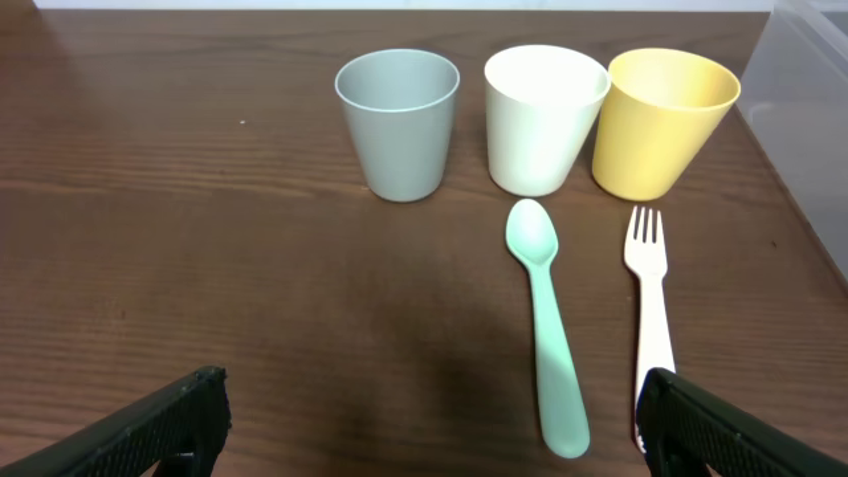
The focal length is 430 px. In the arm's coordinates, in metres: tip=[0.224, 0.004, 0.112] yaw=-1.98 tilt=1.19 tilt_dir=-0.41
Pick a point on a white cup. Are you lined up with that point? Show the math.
White cup: pixel (546, 80)
Spot straight below the gripper: below the image
Offset right in the image: about 0.084 m
Offset up in the image: about 0.250 m
Image right, in the arm's axes = (cos(yaw), sin(yaw)) = (cos(-1.98), sin(-1.98)) = (-0.398, -0.917)
Image up, in the arm's axes = (-sin(yaw), cos(yaw)) = (0.917, -0.398)
Move = offset right * image right + offset up * image up = 0.084 * (-0.398, -0.917) + 0.250 * (0.917, -0.398) = (0.196, -0.177) m
New position = tip + move = (0.224, 0.004) + (0.196, -0.177) = (0.420, -0.173) m
Length of the move = sqrt(0.196^2 + (-0.177)^2) = 0.264 m
Lined up (within 0.02 m)? 0.264 >= 0.02, so no
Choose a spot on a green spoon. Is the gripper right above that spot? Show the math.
Green spoon: pixel (531, 233)
Spot straight below the gripper: below the image
Offset right in the image: about 0.069 m
Offset up in the image: about 0.153 m
Image right, in the arm's axes = (cos(yaw), sin(yaw)) = (cos(-1.98), sin(-1.98)) = (-0.398, -0.917)
Image up, in the arm's axes = (-sin(yaw), cos(yaw)) = (0.917, -0.398)
Move = offset right * image right + offset up * image up = 0.069 * (-0.398, -0.917) + 0.153 * (0.917, -0.398) = (0.113, -0.124) m
New position = tip + move = (0.224, 0.004) + (0.113, -0.124) = (0.337, -0.120) m
Length of the move = sqrt(0.113^2 + (-0.124)^2) = 0.168 m
Lined up (within 0.02 m)? 0.168 >= 0.02, so no
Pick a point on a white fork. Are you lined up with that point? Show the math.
White fork: pixel (645, 263)
Spot straight below the gripper: below the image
Offset right in the image: about 0.138 m
Offset up in the image: about 0.132 m
Image right, in the arm's axes = (cos(yaw), sin(yaw)) = (cos(-1.98), sin(-1.98)) = (-0.398, -0.917)
Image up, in the arm's axes = (-sin(yaw), cos(yaw)) = (0.917, -0.398)
Move = offset right * image right + offset up * image up = 0.138 * (-0.398, -0.917) + 0.132 * (0.917, -0.398) = (0.066, -0.179) m
New position = tip + move = (0.224, 0.004) + (0.066, -0.179) = (0.290, -0.175) m
Length of the move = sqrt(0.066^2 + (-0.179)^2) = 0.191 m
Lined up (within 0.02 m)? 0.191 >= 0.02, so no
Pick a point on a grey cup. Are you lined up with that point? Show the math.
Grey cup: pixel (395, 84)
Spot straight below the gripper: below the image
Offset right in the image: about -0.022 m
Offset up in the image: about 0.244 m
Image right, in the arm's axes = (cos(yaw), sin(yaw)) = (cos(-1.98), sin(-1.98)) = (-0.398, -0.917)
Image up, in the arm's axes = (-sin(yaw), cos(yaw)) = (0.917, -0.398)
Move = offset right * image right + offset up * image up = -0.022 * (-0.398, -0.917) + 0.244 * (0.917, -0.398) = (0.233, -0.077) m
New position = tip + move = (0.224, 0.004) + (0.233, -0.077) = (0.457, -0.073) m
Length of the move = sqrt(0.233^2 + (-0.077)^2) = 0.245 m
Lined up (within 0.02 m)? 0.245 >= 0.02, so no
